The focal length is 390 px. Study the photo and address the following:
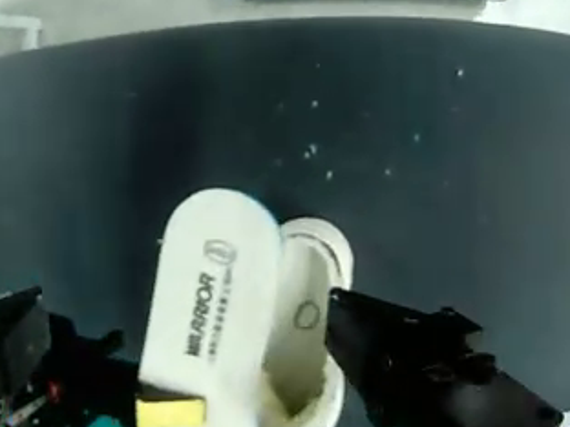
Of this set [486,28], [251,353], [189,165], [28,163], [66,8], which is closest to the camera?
[251,353]

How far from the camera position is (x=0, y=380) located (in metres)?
0.064

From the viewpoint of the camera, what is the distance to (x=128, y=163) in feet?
1.184

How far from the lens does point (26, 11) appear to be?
3.699 ft

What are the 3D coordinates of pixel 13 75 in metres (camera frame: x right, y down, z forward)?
(-0.332, -0.169, 0.371)

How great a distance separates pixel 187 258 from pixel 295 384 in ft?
0.718

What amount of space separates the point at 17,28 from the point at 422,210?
58.74 inches

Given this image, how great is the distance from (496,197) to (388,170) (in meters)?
0.099

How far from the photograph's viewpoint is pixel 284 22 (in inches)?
11.46

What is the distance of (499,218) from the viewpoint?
0.294m

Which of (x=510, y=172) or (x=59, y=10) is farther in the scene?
(x=59, y=10)

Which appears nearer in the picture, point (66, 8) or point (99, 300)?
point (99, 300)

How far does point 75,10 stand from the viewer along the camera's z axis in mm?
1079

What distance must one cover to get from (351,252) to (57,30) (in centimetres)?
136.6

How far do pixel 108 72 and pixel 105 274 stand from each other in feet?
0.755

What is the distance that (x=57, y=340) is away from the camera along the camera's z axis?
0.224 metres

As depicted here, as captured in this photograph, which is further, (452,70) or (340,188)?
(340,188)

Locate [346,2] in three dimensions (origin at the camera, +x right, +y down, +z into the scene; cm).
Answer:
(18.5, -52.6, 88.6)

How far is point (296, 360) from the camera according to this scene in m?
0.350

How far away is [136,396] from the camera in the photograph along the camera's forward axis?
202 mm

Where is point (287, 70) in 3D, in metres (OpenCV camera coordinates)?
(0.005, -0.115, 0.301)

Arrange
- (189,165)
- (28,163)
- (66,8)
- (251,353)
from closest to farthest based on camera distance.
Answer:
1. (251,353)
2. (189,165)
3. (28,163)
4. (66,8)

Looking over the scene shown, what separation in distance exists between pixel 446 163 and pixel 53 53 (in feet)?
1.365
